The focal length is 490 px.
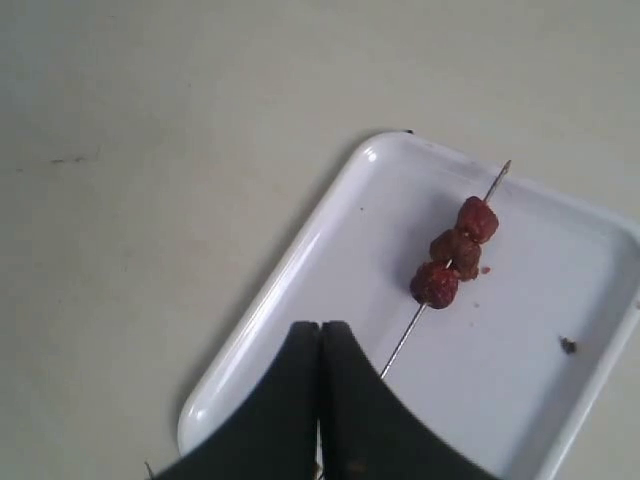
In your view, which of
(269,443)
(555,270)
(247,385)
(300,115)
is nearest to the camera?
(269,443)

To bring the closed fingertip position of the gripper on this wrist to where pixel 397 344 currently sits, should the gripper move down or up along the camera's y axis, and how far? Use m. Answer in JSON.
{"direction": "down", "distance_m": 0.043}

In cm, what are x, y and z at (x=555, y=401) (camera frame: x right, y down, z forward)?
(12.5, 9.5, 26.2)

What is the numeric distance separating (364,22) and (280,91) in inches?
3.57

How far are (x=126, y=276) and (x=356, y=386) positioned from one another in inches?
13.76

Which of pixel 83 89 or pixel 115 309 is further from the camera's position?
pixel 83 89

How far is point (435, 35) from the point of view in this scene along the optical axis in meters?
0.39

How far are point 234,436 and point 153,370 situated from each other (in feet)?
1.03

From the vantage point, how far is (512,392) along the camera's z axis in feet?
0.89

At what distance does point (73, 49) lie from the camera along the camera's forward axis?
0.55 meters

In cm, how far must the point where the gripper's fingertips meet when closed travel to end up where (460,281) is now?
20.0

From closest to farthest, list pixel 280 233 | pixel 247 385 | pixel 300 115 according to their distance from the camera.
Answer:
1. pixel 247 385
2. pixel 280 233
3. pixel 300 115

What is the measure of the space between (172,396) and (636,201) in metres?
0.32

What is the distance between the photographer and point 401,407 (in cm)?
8.0

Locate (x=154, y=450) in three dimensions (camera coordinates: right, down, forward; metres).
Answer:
(-0.109, 0.153, 0.331)

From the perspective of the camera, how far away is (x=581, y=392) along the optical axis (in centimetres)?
25.9

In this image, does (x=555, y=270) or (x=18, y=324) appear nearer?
(x=555, y=270)

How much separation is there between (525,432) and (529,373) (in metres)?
0.03

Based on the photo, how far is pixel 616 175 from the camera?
29.8 centimetres

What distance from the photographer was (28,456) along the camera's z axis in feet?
1.19

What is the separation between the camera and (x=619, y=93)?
0.32 m

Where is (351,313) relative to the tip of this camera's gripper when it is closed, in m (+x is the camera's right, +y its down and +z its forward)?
(0.022, 0.028, 0.196)

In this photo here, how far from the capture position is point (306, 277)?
338 mm

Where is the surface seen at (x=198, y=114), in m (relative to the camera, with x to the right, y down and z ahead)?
(-0.107, -0.094, 0.440)

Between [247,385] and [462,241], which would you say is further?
[247,385]

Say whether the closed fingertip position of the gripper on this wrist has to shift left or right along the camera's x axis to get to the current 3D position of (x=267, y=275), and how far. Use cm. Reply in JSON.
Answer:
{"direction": "left", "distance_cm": 3.6}

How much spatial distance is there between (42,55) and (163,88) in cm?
20.0
